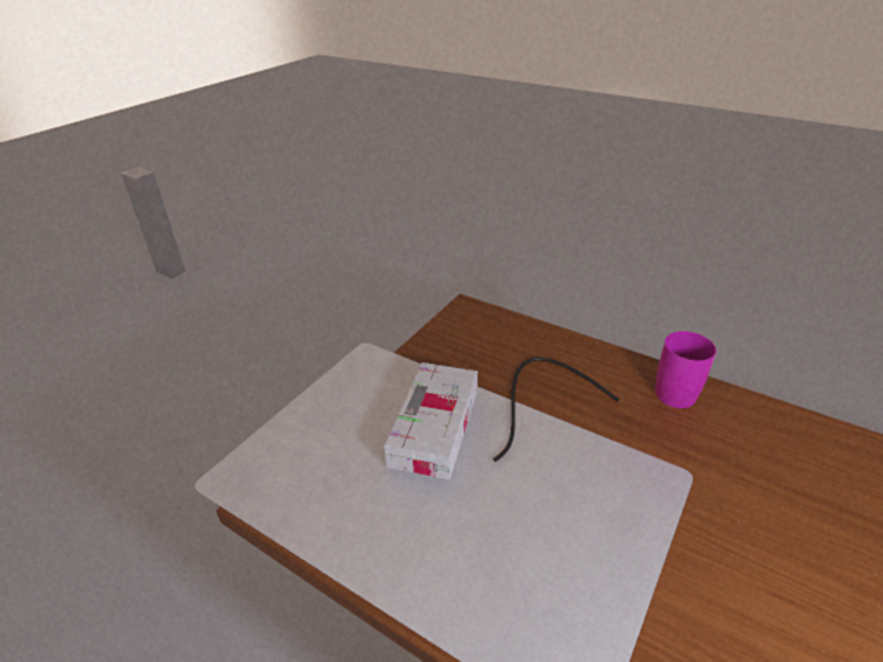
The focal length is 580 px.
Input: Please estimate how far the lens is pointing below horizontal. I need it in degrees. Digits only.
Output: 37
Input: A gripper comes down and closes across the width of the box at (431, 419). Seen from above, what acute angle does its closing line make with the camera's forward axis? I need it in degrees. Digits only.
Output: 75
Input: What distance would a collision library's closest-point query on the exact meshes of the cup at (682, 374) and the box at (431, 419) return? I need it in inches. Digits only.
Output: 10.5
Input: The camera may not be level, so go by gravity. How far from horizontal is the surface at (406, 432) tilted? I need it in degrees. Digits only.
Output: 0
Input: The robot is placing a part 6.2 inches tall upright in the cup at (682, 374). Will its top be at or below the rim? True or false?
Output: false
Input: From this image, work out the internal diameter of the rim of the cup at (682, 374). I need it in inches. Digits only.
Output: 2.6
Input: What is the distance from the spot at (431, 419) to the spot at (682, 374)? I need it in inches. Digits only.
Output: 14.2
